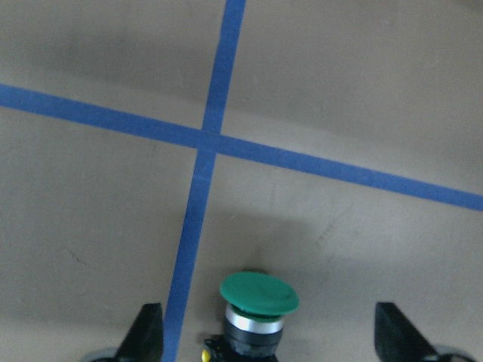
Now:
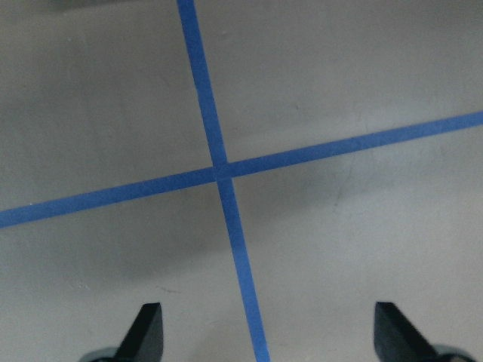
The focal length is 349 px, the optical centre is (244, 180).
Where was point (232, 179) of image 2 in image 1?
[217, 155]
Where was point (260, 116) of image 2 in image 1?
[278, 98]
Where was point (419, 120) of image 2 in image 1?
[440, 181]
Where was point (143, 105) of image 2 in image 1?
[150, 20]
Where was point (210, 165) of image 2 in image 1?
[199, 127]
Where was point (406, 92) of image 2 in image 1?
[438, 145]
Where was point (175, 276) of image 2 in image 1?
[95, 244]
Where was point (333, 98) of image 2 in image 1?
[363, 116]
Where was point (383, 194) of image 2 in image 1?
[375, 247]
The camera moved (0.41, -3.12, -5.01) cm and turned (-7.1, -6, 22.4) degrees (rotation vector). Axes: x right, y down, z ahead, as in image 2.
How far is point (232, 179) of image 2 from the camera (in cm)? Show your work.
In image 1: (217, 155)
Lens distortion: small
Corrected for the turn = (217, 155) rotated by (7.1, 6, -22.4) degrees = (237, 117)
Disparity in y = 117 - 179 = -62 px
Pixels from centre = 117 - 180 = -63 px
Depth = (focal length * move down - pixels from centre * move ahead) / disparity = (349 * (-3.12) - (-63) * (-5.01)) / (-62) = (-1088.88 - 315.63) / (-62) = -1404.51 / (-62) = 22.7 cm
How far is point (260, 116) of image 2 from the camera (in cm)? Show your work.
In image 1: (278, 98)
Lens distortion: small
Corrected for the turn = (278, 98) rotated by (7.1, 6, -22.4) degrees = (272, 36)
Disparity in y = 36 - 116 = -80 px
Pixels from centre = 36 - 180 = -144 px
Depth = (focal length * move down - pixels from centre * move ahead) / disparity = (349 * (-3.12) - (-144) * (-5.01)) / (-80) = (-1088.88 - 721.44) / (-80) = -1810.32 / (-80) = 22.6 cm
